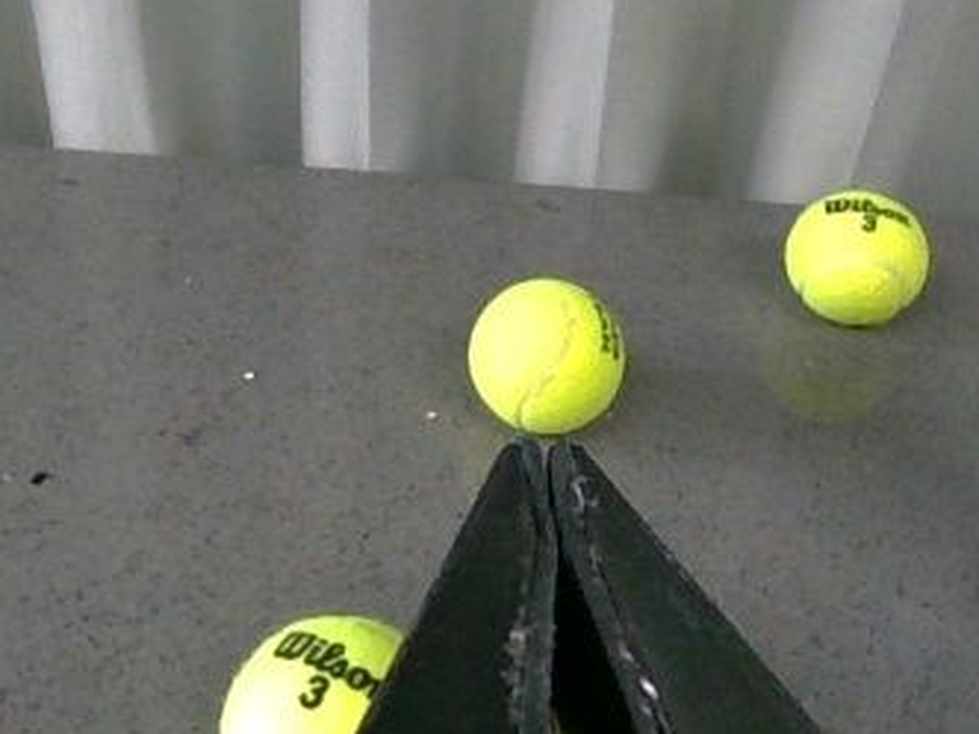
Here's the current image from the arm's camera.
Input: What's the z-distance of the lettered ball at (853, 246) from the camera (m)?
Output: ~0.573 m
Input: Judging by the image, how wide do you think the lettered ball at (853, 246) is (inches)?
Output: ~2.6 in
